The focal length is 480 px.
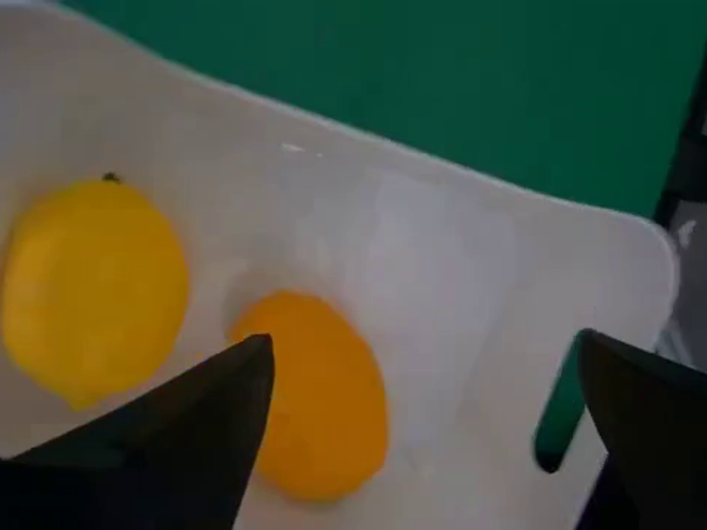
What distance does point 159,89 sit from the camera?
17.8 cm

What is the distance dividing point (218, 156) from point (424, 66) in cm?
9.2

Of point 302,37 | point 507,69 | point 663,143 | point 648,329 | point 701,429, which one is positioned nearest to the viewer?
point 701,429

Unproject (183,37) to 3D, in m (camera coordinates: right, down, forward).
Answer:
(-0.061, -0.082, 0.177)

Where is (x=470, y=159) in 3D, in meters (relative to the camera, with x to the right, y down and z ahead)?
(0.053, -0.047, 0.212)

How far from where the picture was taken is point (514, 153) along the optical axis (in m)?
0.22

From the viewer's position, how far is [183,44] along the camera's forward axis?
0.581 ft

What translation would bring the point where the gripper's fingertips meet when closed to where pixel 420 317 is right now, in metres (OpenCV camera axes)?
(0.014, 0.005, 0.116)

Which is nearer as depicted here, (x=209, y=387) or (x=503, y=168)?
(x=209, y=387)

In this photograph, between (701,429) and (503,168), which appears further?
(503,168)

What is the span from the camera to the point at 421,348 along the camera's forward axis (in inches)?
8.90

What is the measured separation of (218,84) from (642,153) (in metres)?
0.20

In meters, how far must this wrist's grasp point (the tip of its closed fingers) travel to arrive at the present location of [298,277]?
0.11

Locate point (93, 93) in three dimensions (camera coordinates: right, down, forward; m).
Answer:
(-0.089, -0.059, 0.169)

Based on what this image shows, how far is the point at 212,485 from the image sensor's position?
0.08m

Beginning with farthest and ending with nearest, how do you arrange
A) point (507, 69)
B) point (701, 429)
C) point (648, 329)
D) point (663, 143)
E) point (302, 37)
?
point (663, 143) → point (507, 69) → point (302, 37) → point (648, 329) → point (701, 429)

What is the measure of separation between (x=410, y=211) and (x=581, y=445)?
0.381 ft

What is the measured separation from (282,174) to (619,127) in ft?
0.54

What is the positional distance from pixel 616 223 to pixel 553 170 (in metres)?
0.07

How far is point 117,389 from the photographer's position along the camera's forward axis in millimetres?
160

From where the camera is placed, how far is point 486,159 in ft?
0.70

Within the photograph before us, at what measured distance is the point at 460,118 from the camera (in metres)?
0.21

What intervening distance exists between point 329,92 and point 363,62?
0.02m

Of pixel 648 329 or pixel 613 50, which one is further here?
pixel 613 50

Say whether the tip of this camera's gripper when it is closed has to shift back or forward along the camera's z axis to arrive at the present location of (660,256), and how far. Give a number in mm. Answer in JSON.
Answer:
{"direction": "forward", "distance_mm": 34}

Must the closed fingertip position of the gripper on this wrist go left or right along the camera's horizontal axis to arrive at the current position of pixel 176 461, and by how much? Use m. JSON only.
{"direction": "left", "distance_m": 0.043}

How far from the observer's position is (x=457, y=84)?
0.662 ft
